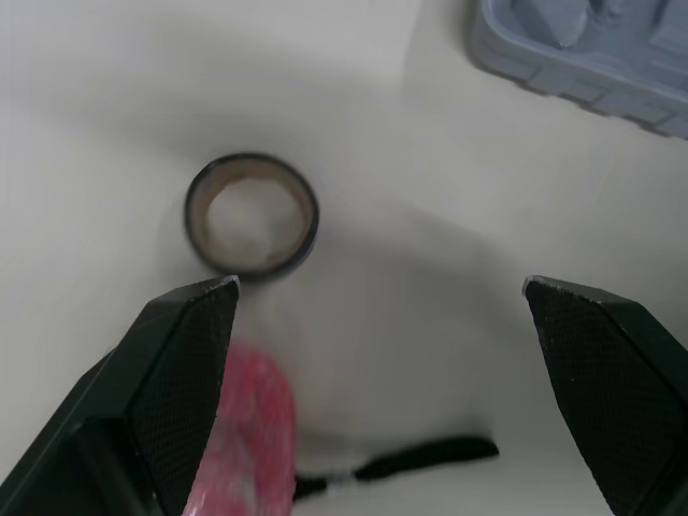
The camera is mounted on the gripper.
The z-distance from the camera to the point at (658, 147) is 6.1 inches.
Looking at the point at (362, 218) and the point at (264, 461), the camera sits closer to the point at (264, 461).
The depth of the point at (565, 25) is 6.0 inches.
The point at (656, 326) has a depth from the camera of 2.7 inches.
The camera sees the point at (273, 441) at a depth of 4.2 inches.
The depth of the point at (358, 240) is 5.5 inches.
As the crow flies, the point at (362, 218) to the point at (565, 25) is 4.1 inches.
